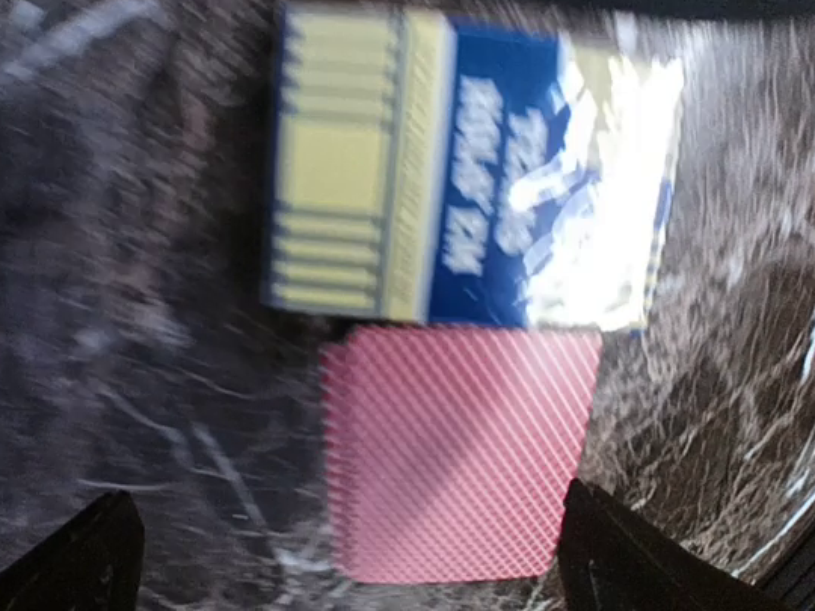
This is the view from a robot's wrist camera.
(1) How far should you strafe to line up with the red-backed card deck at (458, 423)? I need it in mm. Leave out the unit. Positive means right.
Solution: +28
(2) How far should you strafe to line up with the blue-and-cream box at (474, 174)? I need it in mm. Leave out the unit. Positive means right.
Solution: +25
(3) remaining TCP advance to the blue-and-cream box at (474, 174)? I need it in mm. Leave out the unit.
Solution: 39
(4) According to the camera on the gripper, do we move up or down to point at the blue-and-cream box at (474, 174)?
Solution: up
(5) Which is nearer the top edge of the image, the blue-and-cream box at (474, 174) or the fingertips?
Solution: the blue-and-cream box at (474, 174)
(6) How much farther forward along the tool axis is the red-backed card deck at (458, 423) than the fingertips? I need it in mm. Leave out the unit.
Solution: 35
